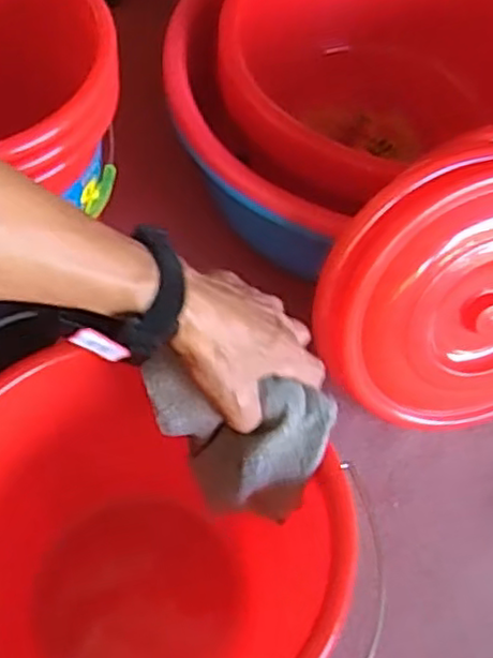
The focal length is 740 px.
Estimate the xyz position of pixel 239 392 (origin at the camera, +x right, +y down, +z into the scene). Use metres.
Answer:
(-0.005, 0.042, 0.477)

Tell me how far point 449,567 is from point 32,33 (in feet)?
2.30

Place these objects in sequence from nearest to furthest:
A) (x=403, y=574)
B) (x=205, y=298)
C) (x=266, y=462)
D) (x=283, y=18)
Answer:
(x=205, y=298)
(x=266, y=462)
(x=403, y=574)
(x=283, y=18)

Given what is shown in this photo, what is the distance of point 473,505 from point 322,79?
60.0 centimetres

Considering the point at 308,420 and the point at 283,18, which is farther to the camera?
the point at 283,18

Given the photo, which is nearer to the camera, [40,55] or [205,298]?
[205,298]

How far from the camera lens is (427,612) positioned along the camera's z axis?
71.9 centimetres

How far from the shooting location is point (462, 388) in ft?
2.66

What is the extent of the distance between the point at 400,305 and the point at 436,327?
1.79 inches

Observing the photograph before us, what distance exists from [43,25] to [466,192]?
1.507 ft

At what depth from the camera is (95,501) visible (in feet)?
2.40

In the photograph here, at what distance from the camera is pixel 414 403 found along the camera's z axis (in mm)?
807

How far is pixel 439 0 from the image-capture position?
1.00 meters

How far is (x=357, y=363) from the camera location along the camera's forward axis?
0.78 metres

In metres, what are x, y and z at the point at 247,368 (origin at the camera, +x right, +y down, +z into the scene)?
(0.000, 0.026, 0.479)

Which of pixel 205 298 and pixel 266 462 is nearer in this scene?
pixel 205 298

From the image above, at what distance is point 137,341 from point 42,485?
0.939ft

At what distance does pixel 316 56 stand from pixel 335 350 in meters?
0.47

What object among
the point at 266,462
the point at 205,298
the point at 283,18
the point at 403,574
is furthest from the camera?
the point at 283,18

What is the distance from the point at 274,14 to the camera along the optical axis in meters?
1.00

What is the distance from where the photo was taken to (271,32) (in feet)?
3.32

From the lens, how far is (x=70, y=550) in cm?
76.2

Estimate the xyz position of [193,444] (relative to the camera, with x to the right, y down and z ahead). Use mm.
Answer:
(-42, 92, 577)
